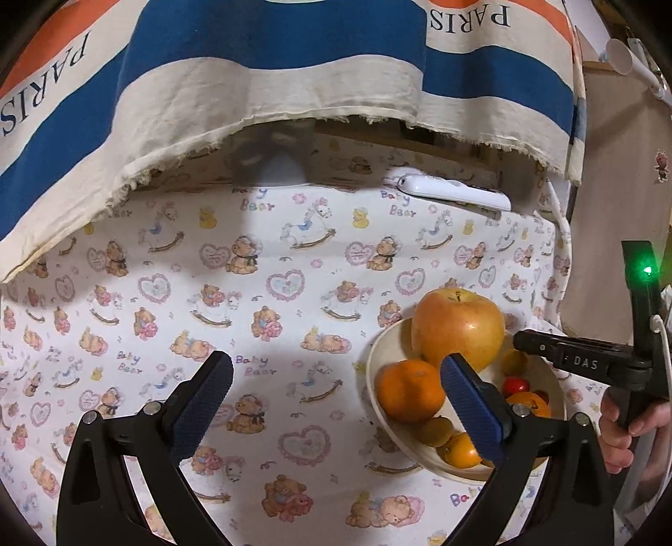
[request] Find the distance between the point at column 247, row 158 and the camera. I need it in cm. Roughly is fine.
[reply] 20cm
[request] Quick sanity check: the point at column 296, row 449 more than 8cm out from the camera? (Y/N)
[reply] Y
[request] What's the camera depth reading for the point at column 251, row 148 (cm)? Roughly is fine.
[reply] 20cm
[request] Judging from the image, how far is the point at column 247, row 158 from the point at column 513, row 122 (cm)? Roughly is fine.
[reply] 26cm
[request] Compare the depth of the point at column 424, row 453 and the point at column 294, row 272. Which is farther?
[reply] The point at column 294, row 272
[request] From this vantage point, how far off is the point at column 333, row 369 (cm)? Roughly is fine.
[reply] 22cm
